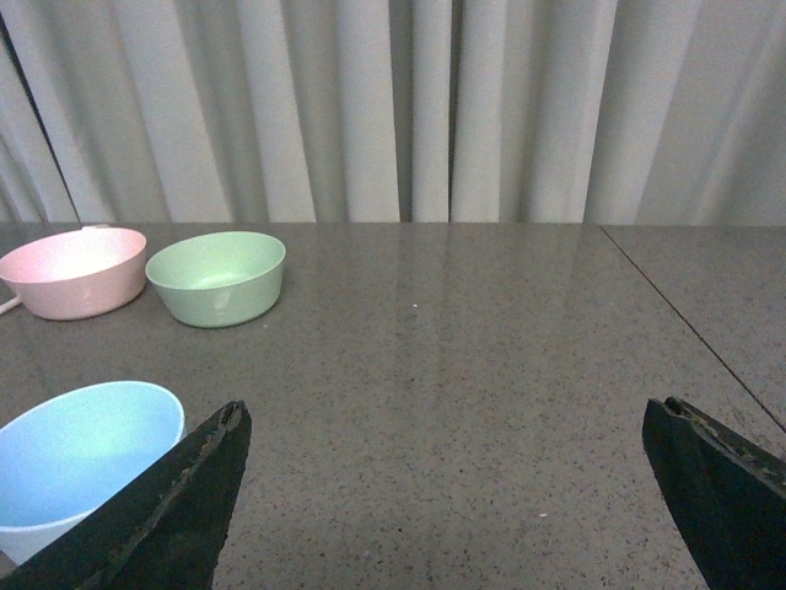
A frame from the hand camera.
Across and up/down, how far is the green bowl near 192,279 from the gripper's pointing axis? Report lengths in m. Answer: left: 0.204 metres and down: 0.148 metres
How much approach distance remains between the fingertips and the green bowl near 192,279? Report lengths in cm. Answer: 34.1 centimetres
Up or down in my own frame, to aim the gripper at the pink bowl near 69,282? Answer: down
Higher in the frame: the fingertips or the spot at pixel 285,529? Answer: the fingertips
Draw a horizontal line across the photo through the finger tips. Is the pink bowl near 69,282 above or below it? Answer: above
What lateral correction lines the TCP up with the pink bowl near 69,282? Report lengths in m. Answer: left: 0.277 metres
